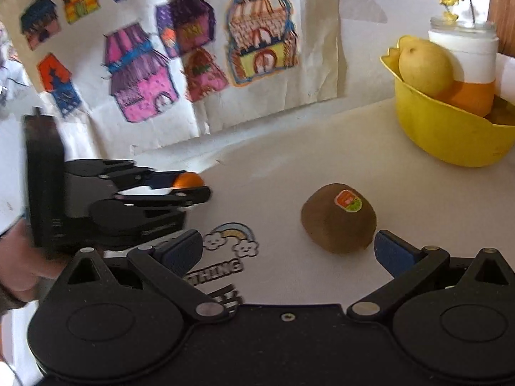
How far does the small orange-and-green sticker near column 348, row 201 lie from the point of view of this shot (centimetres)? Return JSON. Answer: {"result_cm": 20.7}
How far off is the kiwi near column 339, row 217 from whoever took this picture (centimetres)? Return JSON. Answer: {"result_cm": 20.2}
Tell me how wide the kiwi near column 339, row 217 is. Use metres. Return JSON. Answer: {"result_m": 0.064}
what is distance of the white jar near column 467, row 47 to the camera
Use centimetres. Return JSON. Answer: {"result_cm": 19.7}
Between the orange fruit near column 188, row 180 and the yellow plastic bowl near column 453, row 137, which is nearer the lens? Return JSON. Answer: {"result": "yellow plastic bowl"}
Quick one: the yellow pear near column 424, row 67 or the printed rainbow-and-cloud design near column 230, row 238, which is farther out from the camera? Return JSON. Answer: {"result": "printed rainbow-and-cloud design"}
